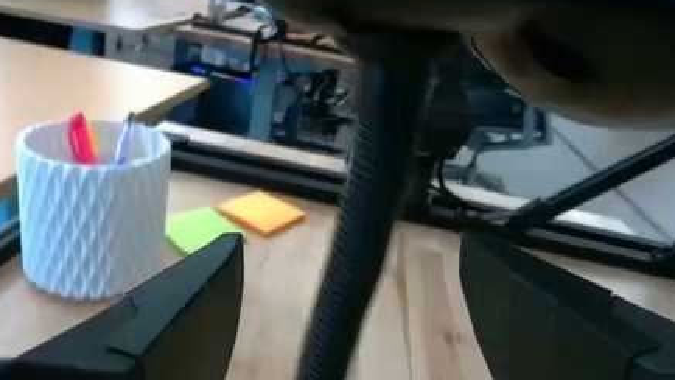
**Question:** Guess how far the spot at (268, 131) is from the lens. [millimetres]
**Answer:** 2239

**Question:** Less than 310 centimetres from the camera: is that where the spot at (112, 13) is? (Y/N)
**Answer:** Y

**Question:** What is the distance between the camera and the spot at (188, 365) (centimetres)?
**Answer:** 7.2

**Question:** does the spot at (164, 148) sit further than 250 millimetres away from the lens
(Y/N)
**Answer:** Y

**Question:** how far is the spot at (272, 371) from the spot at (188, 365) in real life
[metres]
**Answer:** 0.332

